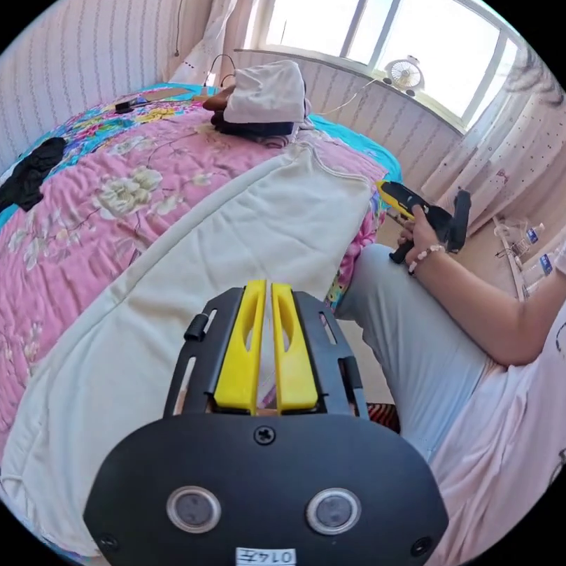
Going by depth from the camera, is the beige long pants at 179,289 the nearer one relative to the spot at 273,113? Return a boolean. true
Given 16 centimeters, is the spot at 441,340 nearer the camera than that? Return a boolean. false
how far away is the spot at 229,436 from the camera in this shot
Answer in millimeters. Around 45 millimeters.
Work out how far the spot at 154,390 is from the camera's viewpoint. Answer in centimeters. Around 19.8 centimeters.
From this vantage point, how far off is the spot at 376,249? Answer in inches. 19.5 inches or so.
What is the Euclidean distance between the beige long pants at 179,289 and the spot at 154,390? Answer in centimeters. That's roughly 15.3 centimeters.
